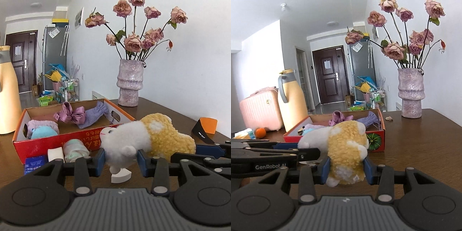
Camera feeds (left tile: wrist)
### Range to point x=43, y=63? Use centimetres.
243.8

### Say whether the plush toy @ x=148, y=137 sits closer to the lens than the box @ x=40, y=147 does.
Yes.

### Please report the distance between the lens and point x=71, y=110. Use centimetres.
43.4

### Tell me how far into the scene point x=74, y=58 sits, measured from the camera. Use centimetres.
215.3

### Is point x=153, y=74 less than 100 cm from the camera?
Yes.

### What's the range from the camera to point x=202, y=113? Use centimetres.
54.2

